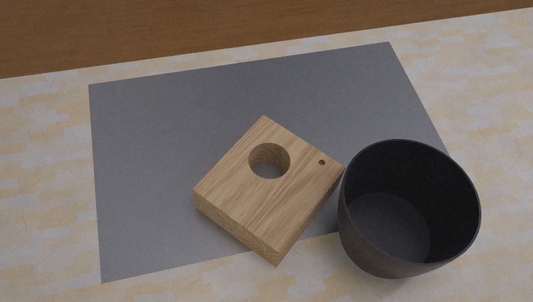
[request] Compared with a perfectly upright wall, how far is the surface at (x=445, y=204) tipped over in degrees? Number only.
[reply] 10
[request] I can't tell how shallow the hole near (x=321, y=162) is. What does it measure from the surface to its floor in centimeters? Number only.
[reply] 0.9
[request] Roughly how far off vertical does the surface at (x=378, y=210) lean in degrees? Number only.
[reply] 90
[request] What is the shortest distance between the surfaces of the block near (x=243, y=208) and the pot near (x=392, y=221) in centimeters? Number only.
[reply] 1.3
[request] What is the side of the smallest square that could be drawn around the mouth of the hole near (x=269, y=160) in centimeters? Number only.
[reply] 5.5
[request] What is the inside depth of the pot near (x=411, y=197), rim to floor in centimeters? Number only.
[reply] 10.3
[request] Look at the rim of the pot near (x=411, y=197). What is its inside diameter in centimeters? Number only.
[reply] 15.1
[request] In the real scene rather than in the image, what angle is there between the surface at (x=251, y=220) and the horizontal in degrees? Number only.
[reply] 0
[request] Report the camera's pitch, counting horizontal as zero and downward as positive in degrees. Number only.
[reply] 58
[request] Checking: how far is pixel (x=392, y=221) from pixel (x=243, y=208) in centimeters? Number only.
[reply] 20.4
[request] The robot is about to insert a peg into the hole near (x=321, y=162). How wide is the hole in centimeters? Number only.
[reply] 0.9
